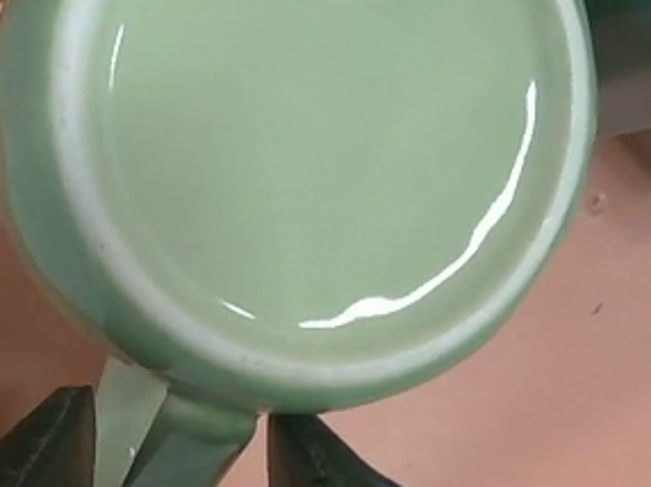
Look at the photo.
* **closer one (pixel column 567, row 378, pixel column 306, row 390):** pixel column 306, row 390
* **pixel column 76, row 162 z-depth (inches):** 4
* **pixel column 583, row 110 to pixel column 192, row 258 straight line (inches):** 2
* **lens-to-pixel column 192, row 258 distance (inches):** 4
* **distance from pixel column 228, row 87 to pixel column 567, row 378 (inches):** 6
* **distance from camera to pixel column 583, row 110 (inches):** 5
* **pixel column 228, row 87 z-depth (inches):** 4
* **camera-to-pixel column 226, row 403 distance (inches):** 5
